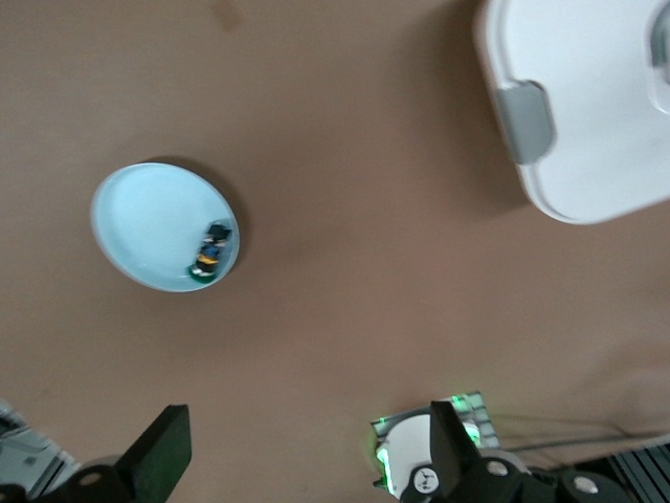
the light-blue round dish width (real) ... 19.0 centimeters.
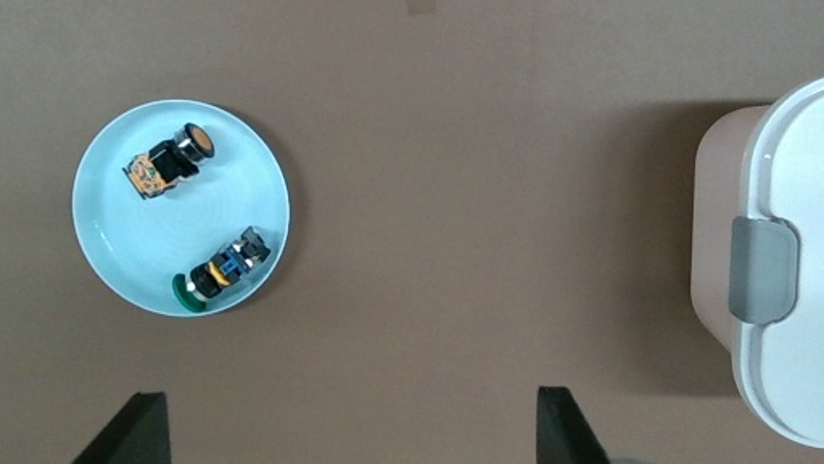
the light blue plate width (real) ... 18.4 centimeters.
